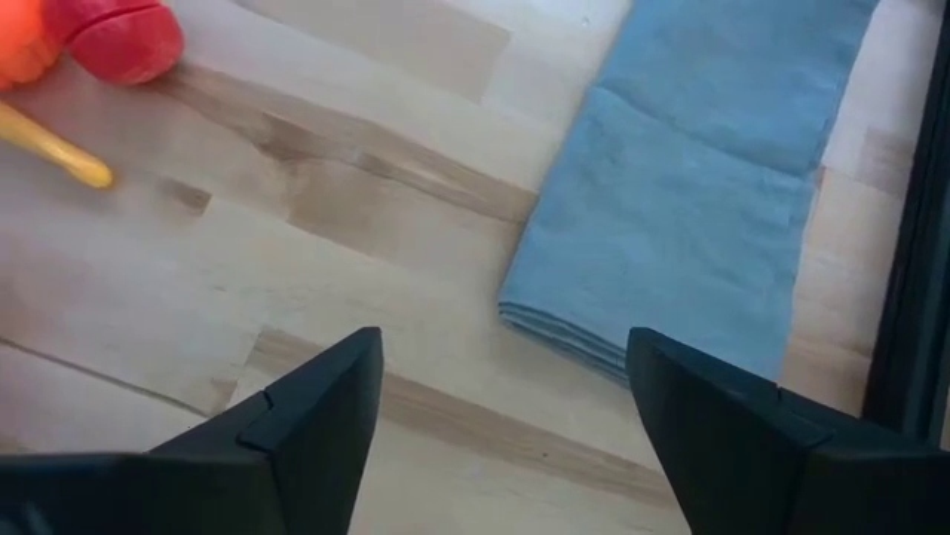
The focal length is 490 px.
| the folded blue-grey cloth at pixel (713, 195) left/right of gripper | right |
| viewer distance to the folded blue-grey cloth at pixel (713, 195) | 235 mm |
